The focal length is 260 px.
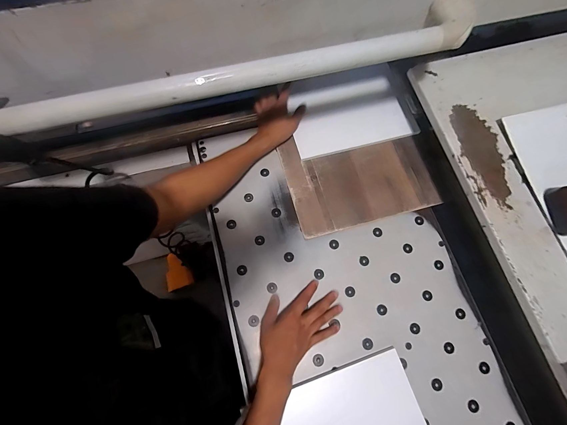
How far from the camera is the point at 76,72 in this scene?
0.376 metres

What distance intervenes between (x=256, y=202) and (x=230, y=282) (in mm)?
178

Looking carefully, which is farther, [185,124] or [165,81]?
[185,124]

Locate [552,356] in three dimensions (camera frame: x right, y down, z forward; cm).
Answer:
(41.4, 22.3, 40.8)

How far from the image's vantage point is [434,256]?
21.93 inches

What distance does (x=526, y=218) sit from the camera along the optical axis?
0.461 metres

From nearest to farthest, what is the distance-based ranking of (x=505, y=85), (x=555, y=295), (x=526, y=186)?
(x=555, y=295) < (x=526, y=186) < (x=505, y=85)

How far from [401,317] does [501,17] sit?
58.0 cm

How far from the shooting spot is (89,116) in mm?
347

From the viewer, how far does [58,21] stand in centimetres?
31.6

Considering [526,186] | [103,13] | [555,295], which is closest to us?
[103,13]

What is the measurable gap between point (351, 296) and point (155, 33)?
0.545m

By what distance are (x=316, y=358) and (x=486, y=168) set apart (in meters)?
0.471

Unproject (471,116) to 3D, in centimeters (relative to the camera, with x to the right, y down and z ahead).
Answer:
(36.7, -18.9, 51.8)

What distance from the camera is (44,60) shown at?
1.149 feet

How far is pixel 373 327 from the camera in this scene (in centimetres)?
51.7

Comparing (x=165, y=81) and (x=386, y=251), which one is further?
(x=386, y=251)

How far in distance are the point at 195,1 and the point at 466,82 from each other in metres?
0.522

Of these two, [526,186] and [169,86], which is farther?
[526,186]

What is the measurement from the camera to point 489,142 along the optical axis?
50.1 centimetres

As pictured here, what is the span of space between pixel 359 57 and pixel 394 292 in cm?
43.2

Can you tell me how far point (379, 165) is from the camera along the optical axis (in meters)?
0.610

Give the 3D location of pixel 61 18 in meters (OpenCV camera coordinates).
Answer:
(-0.263, -0.230, 0.313)
